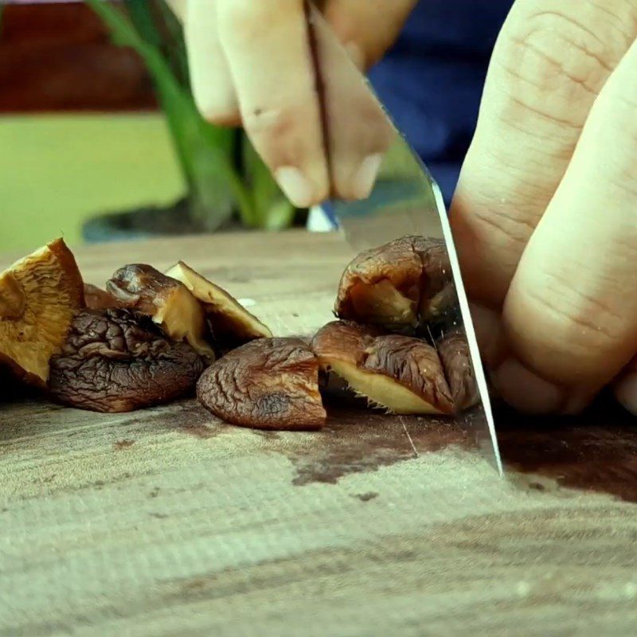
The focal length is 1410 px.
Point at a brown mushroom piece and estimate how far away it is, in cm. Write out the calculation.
Position in the image: (121, 363)
Edge pixels: (51, 363), (202, 365)
Apparent size = sqrt((202 - 51)**2 + (365 - 363)**2) = 151 px
True size ~ 3.5 cm
Depth = focal length * true size / apparent size = 1410 * 3.5 / 151 = 32.7 cm
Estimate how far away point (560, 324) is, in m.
0.304
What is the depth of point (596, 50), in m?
0.303
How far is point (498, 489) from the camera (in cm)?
28.5
